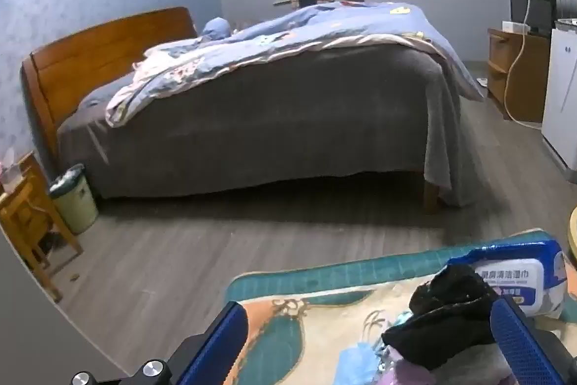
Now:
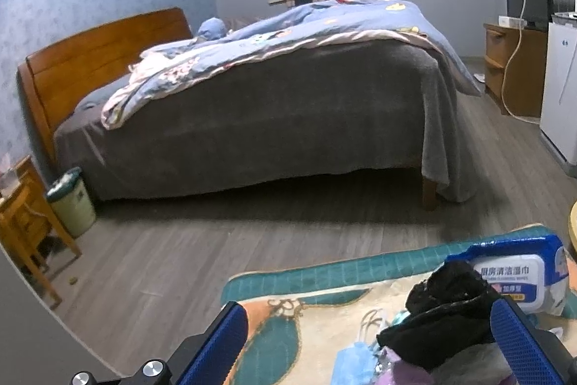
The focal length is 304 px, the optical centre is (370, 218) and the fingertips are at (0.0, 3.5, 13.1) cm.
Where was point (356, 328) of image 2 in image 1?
[359, 328]
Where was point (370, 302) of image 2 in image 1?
[373, 303]
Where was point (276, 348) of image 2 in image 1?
[279, 347]
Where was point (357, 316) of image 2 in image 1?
[359, 317]
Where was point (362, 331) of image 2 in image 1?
[365, 331]
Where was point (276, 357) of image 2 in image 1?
[279, 356]
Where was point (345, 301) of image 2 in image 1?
[349, 302]
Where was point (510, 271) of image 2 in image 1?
[510, 274]
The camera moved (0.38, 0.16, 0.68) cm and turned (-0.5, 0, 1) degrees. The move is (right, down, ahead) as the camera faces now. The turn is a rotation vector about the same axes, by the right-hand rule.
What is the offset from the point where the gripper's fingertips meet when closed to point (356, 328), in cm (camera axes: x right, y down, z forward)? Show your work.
In image 1: (359, 328)
Lens distortion: small
With the camera's turn undone = (359, 328) rotated by (0.5, 0, -1) degrees = (361, 325)
Disparity in x = 361 - 356 = 5 px, too small to triangulate
Depth ≈ 34.8 cm
Right of the camera ≈ -1.7 cm
Down from the camera ≈ 13.2 cm
From the fingertips = (right, down, depth) - fingertips = (-1.7, 13.2, 34.8) - (0.0, 3.5, 13.1) = (-1.7, 9.7, 21.7) cm
Between the fingers? no
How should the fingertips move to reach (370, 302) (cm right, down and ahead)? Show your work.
In image 1: (373, 303)
Lens distortion: small
With the camera's turn undone = (373, 303) rotated by (0.5, 0, -1) degrees = (374, 300)
Disparity in x = 374 - 370 = 4 px, too small to triangulate
Depth ≈ 37.3 cm
Right of the camera ≈ 0.0 cm
Down from the camera ≈ 10.6 cm
From the fingertips = (right, down, depth) - fingertips = (0.0, 10.6, 37.3) - (0.0, 3.5, 13.1) = (0.0, 7.1, 24.2) cm
Between the fingers? no
